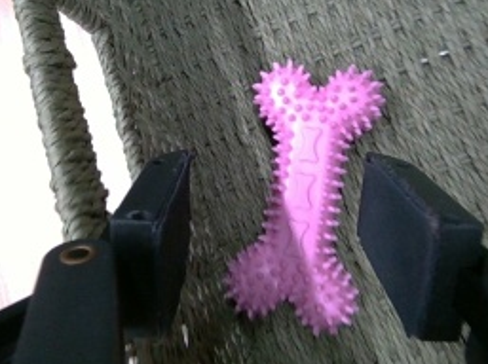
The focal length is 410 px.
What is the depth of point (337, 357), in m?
0.190
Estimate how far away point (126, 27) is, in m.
0.201
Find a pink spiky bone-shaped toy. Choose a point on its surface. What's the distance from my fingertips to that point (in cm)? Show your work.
Where the fingertips would meet: pixel (267, 175), depth ≈ 11.2 cm
Pink spiky bone-shaped toy: pixel (287, 268), depth ≈ 17.5 cm
Ahead = object depth - fingertip depth = 17.5 - 11.2 = 6.3 cm
Right of the fingertips ≈ 1.4 cm
Down from the fingertips ≈ 4.3 cm
Straight-line distance = √(ahead² + right² + down²) = √(6.3² + 1.4² + 4.3²) = 7.8 cm
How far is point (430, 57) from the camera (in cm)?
19.8
